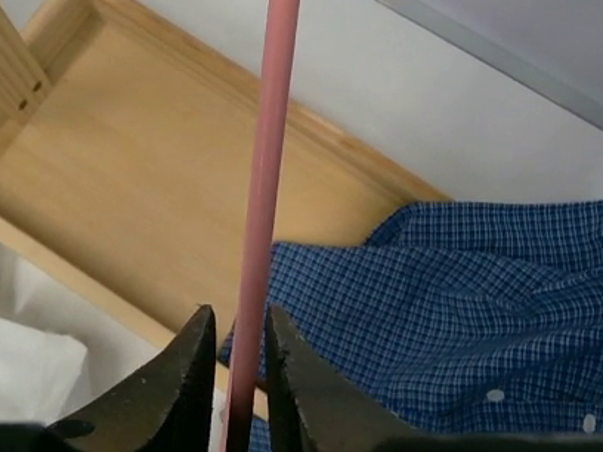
- Of the spot at (x=24, y=62) and the spot at (x=240, y=151), which has the smaller depth?
= spot at (x=24, y=62)
- Check whether the distance from the camera to the spot at (x=418, y=142) is below 200 mm.
= No
- How far away from the viewer does the spot at (x=306, y=290) sit, in mm?
= 505
- I'm wondering how far the spot at (x=68, y=197) is from the spot at (x=155, y=104). Use mm.
= 117
- How far is the spot at (x=306, y=290) to the spot at (x=418, y=142), in mm?
= 183
- How far does the camera sit from the spot at (x=155, y=104), in mm?
= 532
- What depth would a depth sensor at the camera report for the spot at (x=68, y=197), in mm?
= 504
- What depth would a depth sensor at the camera report for the spot at (x=439, y=272), in mm?
= 494
